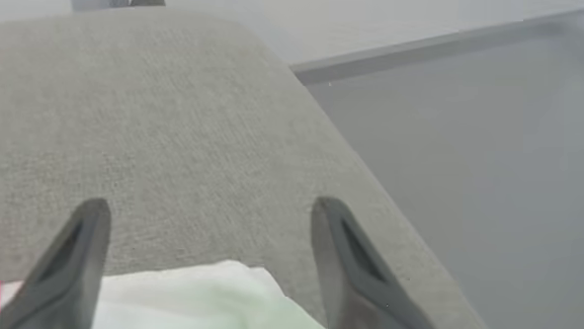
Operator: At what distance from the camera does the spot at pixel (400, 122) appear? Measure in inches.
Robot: 36.1 in
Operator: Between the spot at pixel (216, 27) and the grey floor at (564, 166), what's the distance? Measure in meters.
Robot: 0.717 m
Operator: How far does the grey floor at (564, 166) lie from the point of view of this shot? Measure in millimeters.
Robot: 895 mm
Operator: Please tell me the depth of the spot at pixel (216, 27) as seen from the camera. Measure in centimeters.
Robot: 38.2 cm
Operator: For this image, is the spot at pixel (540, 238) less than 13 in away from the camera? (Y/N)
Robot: N
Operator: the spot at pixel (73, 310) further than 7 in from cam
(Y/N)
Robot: N
